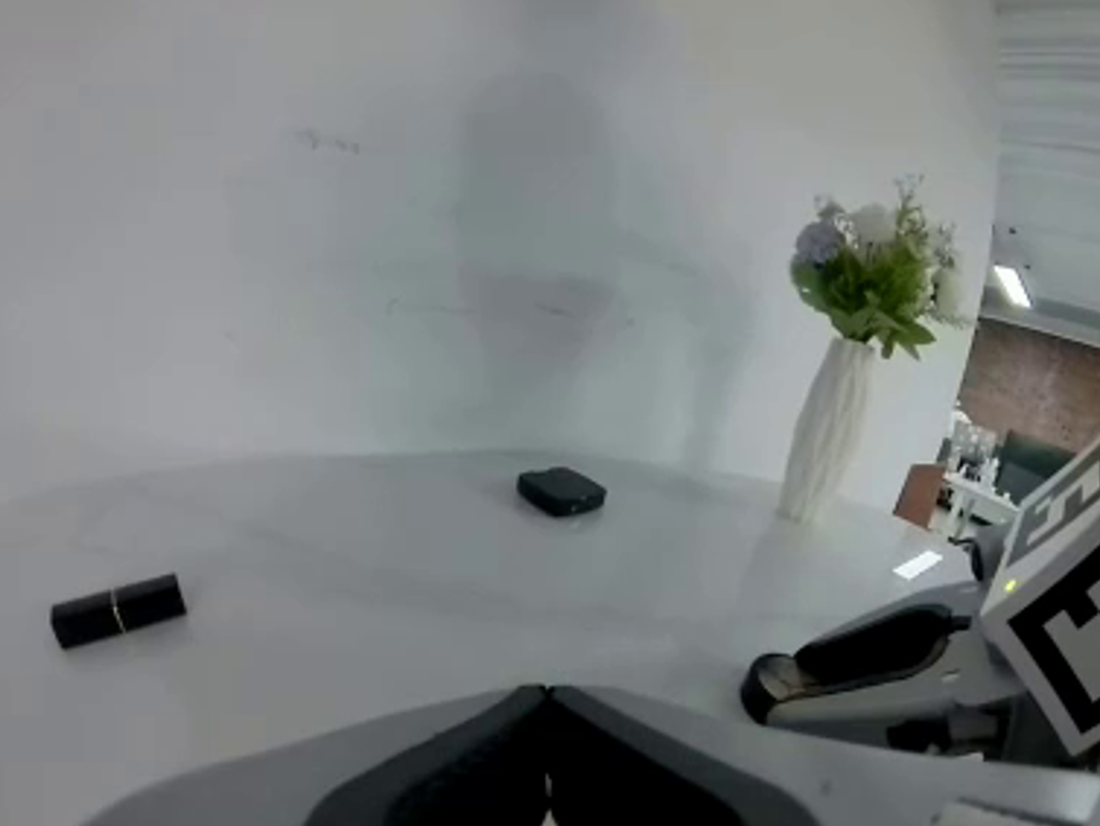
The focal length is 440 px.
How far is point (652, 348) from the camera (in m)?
0.575
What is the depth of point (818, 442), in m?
0.435
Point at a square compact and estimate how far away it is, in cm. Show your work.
Position in the image: (561, 497)
Edges: (517, 493), (605, 493)
Size in the image = 605 - 517 = 88 px
Actual size ≈ 8.3 cm
Distance from the camera = focal length * actual size / size in the image = 440 * 8.3 / 88 = 41.5 cm
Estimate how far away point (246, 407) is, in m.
0.389
